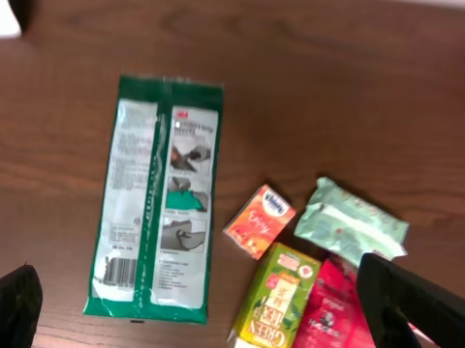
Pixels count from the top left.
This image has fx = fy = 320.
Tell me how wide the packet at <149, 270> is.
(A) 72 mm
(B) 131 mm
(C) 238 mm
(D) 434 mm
B
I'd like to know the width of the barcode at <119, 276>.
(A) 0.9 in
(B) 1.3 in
B
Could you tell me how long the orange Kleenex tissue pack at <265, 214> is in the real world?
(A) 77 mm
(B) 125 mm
A
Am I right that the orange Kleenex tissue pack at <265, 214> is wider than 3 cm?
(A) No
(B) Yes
B
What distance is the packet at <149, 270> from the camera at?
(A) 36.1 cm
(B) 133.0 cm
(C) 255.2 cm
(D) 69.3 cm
A
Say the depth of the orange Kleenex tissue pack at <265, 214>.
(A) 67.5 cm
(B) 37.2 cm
B
